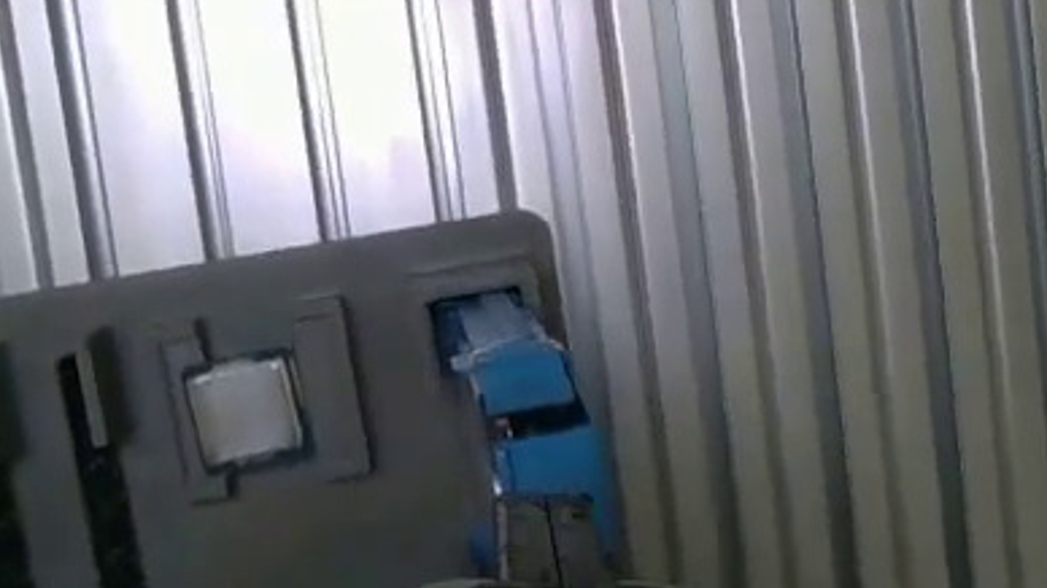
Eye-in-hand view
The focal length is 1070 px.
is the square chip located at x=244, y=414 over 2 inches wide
Nope.
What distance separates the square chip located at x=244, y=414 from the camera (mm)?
~340 millimetres.
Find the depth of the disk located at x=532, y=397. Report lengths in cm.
~19.8 centimetres.
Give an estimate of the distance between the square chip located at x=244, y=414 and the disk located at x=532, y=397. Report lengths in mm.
~167 millimetres.
